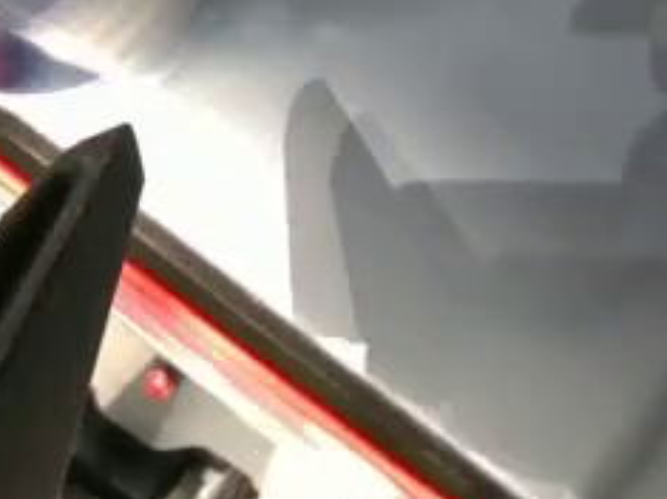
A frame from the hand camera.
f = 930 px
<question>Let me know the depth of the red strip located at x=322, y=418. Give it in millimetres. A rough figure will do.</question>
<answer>196 millimetres</answer>
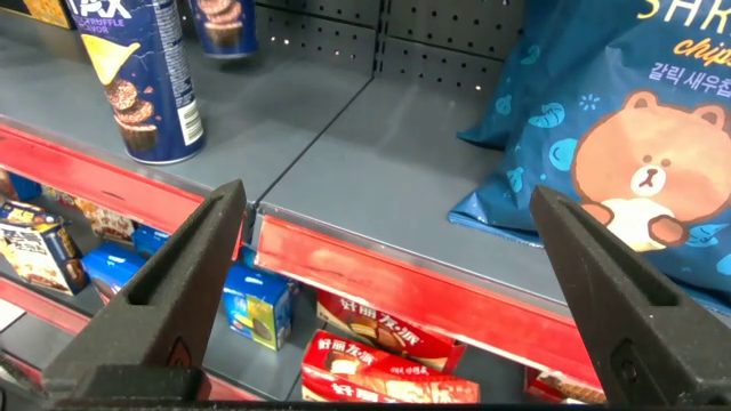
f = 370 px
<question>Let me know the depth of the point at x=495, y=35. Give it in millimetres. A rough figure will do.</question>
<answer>397 millimetres</answer>
